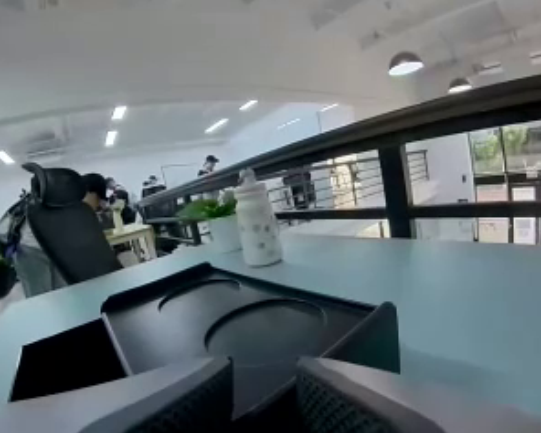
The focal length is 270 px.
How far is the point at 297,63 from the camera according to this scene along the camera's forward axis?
14.100 feet

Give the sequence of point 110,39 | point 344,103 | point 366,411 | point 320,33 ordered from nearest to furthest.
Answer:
point 366,411 → point 110,39 → point 320,33 → point 344,103

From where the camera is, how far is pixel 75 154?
450.5cm

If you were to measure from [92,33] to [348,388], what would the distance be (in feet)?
12.471

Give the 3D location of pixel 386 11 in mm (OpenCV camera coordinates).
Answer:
(2027, -3520, 3972)

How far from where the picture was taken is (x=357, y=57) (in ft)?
16.803

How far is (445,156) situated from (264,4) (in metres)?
4.886

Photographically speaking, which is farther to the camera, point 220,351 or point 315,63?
point 315,63

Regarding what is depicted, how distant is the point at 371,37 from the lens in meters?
4.724

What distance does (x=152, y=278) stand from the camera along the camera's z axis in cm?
63.6

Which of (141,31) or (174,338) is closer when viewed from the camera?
(174,338)

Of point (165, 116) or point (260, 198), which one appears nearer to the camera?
point (260, 198)

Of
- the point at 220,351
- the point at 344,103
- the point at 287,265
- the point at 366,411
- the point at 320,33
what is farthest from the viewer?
the point at 344,103

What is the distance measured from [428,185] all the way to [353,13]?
3812 mm

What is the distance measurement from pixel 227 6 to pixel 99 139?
3.301 meters

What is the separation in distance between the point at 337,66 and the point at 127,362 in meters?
5.719

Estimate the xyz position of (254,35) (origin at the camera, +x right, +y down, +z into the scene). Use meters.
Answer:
(-0.211, -2.749, 3.759)

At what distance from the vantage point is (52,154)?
428.5cm

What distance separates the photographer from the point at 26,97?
2.166 metres

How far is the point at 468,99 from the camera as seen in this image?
0.462 m

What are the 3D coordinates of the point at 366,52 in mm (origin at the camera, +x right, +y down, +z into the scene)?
(2061, -3492, 5250)

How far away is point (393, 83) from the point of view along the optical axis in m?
5.916

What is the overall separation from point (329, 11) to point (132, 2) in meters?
3.156
